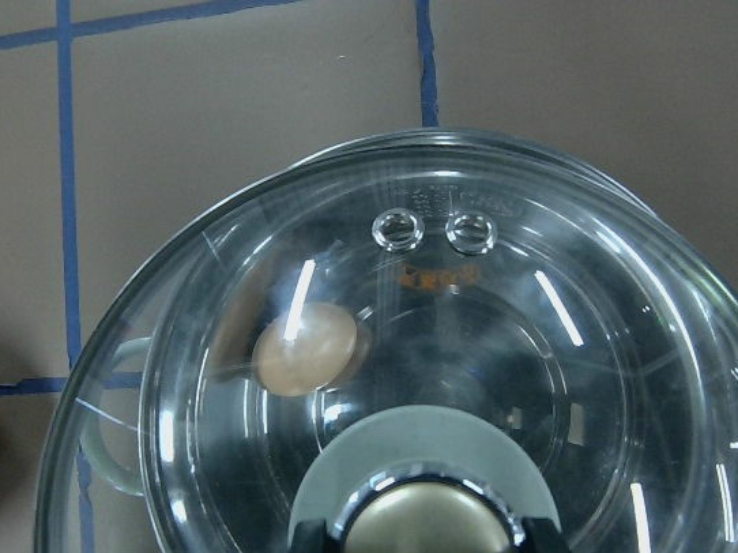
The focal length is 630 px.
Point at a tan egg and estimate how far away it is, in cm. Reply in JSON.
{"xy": [298, 357], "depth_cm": 30.4}
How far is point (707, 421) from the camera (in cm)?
23.4
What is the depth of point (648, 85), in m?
0.370
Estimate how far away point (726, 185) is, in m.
0.361
